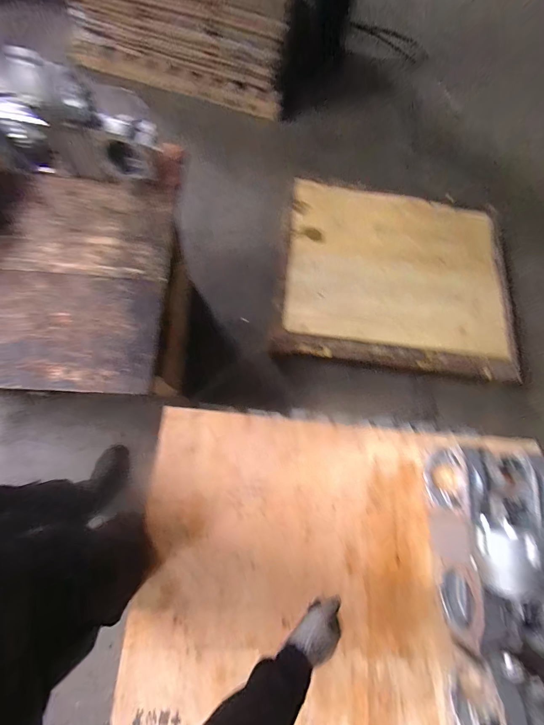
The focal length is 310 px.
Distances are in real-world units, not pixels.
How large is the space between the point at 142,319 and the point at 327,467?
2.312ft

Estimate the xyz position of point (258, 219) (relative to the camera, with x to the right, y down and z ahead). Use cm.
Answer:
(-7.3, -76.5, 165.0)

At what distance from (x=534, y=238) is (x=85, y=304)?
2.444 meters

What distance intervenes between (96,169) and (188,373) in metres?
0.805

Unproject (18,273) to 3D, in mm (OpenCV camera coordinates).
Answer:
(-767, -269, 934)

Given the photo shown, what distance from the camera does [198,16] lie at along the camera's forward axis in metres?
1.774

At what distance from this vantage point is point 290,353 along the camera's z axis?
4.579 ft

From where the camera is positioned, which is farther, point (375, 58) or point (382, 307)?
point (375, 58)

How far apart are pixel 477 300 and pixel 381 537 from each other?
1.220 metres

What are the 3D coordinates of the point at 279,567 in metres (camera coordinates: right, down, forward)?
(0.020, 0.539, 0.813)

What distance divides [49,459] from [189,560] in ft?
2.625

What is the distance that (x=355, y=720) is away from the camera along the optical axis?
0.732 meters

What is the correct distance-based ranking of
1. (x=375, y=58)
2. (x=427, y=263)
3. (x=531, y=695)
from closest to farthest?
1. (x=531, y=695)
2. (x=427, y=263)
3. (x=375, y=58)

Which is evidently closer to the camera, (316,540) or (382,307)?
(316,540)

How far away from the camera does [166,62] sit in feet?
6.617

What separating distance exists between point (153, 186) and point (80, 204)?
0.824 ft

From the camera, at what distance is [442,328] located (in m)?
1.452

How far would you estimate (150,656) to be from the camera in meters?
0.719

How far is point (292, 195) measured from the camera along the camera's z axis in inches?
62.93

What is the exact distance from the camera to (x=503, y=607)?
2.364ft

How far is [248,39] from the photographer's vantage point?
5.935ft

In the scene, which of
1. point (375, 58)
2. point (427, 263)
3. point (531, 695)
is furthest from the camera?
point (375, 58)
